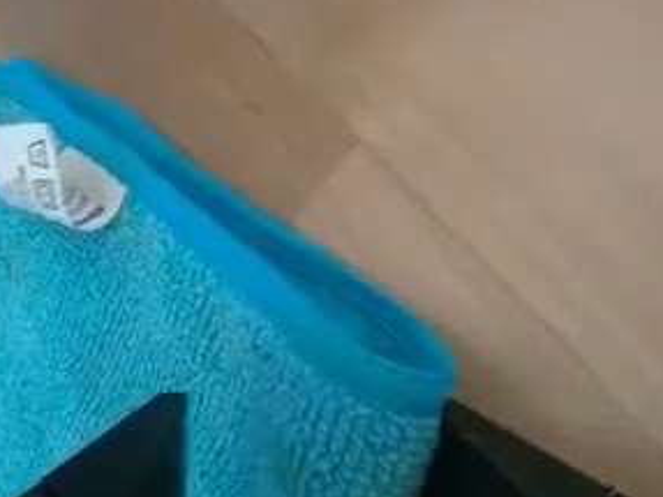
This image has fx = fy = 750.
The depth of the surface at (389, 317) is 10.5 centimetres.
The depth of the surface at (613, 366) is 9.1 centimetres.
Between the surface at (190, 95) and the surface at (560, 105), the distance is 6.6 centimetres.
